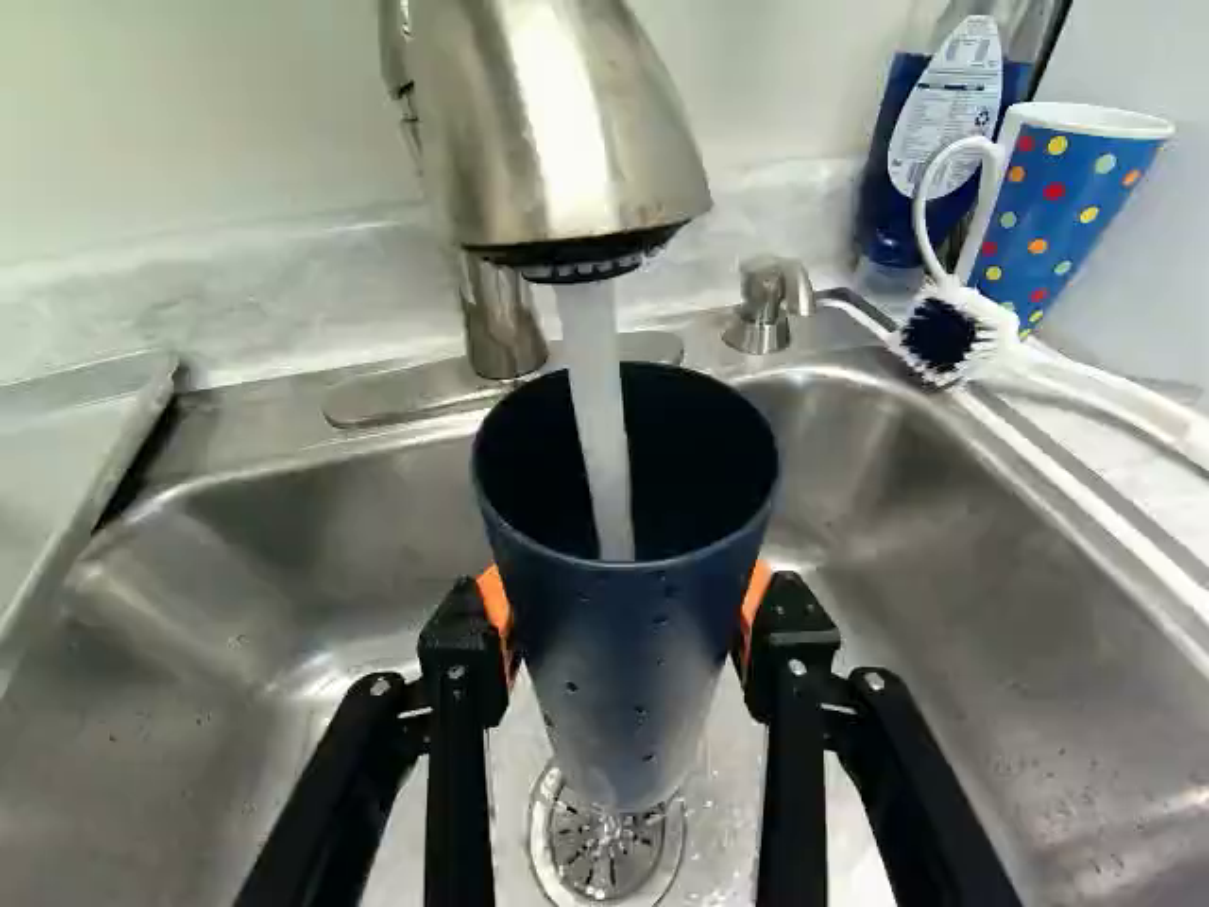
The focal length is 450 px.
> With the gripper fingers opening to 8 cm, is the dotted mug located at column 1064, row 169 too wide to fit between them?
yep
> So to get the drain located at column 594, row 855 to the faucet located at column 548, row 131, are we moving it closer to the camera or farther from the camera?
closer
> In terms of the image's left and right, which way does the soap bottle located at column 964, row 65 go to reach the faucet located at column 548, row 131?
left
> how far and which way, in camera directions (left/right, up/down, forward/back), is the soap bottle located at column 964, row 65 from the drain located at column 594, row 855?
right: 24.3 cm / up: 53.4 cm / back: 3.0 cm
